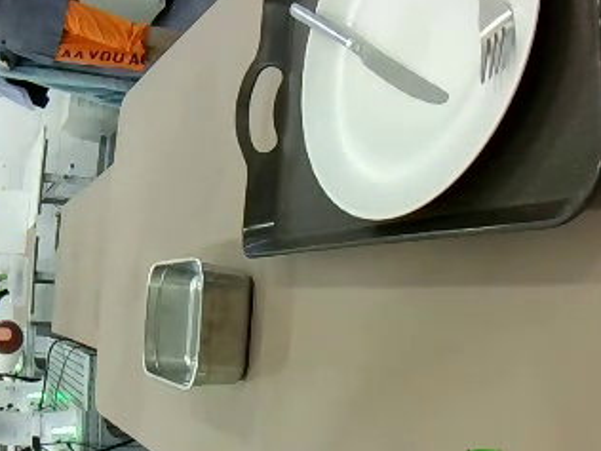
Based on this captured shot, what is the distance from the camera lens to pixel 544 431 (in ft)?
1.086

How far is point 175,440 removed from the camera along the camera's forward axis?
799 mm

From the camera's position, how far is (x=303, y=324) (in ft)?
1.866

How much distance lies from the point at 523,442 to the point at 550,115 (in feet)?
0.579

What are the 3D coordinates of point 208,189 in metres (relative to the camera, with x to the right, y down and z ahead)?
(-0.108, -0.043, 0.805)

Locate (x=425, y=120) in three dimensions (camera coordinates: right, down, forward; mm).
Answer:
(81, -68, 439)

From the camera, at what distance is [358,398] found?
1.578 feet

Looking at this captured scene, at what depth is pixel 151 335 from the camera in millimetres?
774

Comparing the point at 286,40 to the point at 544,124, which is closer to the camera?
the point at 544,124

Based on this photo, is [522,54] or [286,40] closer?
[522,54]

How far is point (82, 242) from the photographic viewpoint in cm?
257.4

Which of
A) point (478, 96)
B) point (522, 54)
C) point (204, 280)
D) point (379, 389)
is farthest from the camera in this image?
point (204, 280)

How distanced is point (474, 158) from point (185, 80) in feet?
2.145

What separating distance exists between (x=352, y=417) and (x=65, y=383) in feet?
7.407

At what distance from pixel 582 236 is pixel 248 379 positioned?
15.47 inches

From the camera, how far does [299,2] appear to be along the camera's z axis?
24.78 inches

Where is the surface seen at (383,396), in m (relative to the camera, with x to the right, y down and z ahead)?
(0.057, 0.116, 0.458)

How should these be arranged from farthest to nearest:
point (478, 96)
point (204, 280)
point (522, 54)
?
1. point (204, 280)
2. point (478, 96)
3. point (522, 54)

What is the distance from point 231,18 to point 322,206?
1.222ft

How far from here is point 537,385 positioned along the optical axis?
0.342 m

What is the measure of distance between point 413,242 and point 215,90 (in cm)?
45.3

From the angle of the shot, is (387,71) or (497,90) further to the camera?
(387,71)

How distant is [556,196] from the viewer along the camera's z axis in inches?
13.54
